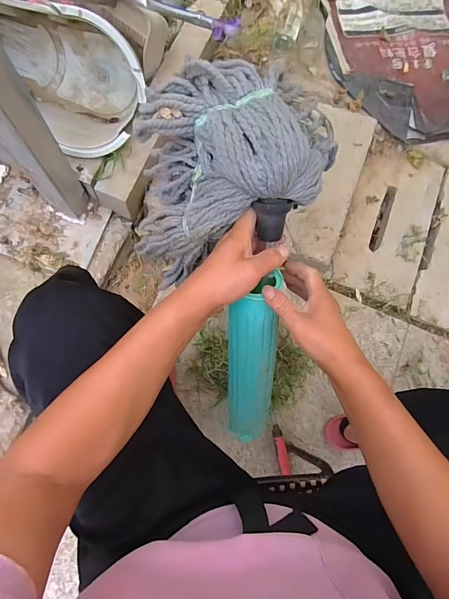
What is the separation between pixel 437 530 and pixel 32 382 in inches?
14.69

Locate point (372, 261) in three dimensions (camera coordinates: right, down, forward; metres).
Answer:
(0.350, -0.089, 0.868)

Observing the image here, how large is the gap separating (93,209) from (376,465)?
0.767 m

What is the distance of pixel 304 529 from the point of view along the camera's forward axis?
0.370 m

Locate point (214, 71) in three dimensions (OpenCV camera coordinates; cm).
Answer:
(-0.9, -21.4, 34.4)

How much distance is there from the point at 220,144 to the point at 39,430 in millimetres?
294

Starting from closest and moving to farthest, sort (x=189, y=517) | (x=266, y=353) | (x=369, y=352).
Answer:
(x=189, y=517), (x=266, y=353), (x=369, y=352)

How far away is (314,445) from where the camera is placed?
76.7 centimetres

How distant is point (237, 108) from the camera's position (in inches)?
13.55

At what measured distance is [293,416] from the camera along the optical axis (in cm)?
78.1

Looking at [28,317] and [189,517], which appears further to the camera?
[189,517]

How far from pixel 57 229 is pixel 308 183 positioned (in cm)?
66.0

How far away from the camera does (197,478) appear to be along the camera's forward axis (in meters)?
0.420

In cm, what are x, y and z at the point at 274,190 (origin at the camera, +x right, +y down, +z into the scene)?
(4.7, -10.4, 35.0)

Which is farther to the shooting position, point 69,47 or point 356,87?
point 356,87

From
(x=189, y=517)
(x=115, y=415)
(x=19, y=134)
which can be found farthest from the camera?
(x=19, y=134)

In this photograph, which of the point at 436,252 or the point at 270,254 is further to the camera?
the point at 436,252

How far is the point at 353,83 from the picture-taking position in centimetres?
93.8

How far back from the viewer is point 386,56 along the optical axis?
3.109 ft

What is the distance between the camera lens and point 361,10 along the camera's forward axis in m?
0.972

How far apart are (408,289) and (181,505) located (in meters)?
0.689

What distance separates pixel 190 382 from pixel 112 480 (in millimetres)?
410

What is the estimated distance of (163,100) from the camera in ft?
1.176
